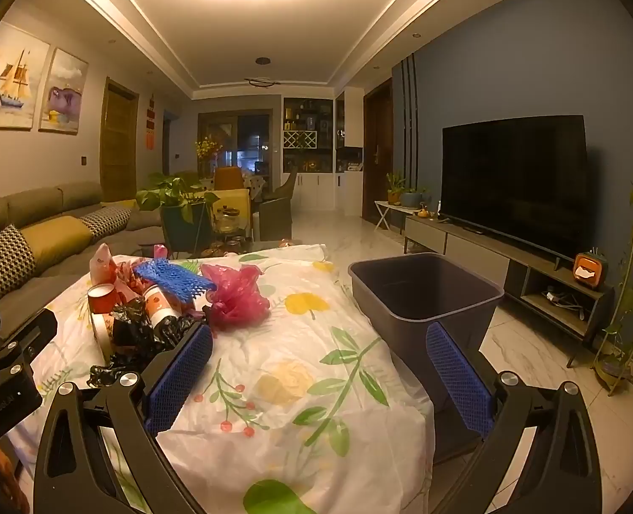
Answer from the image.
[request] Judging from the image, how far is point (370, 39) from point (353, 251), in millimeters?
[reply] approx 2733 millimeters
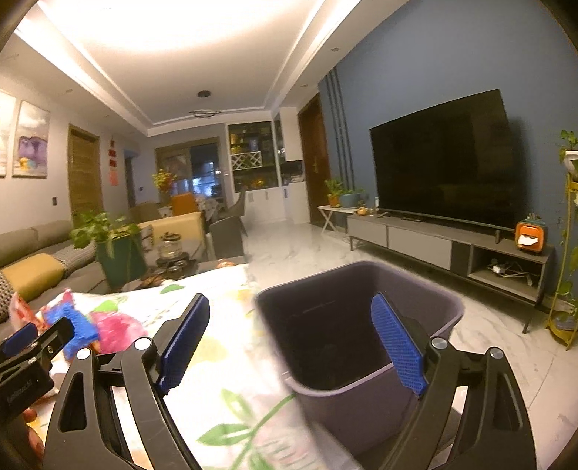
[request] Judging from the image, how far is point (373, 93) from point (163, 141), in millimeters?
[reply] approx 4413 millimeters
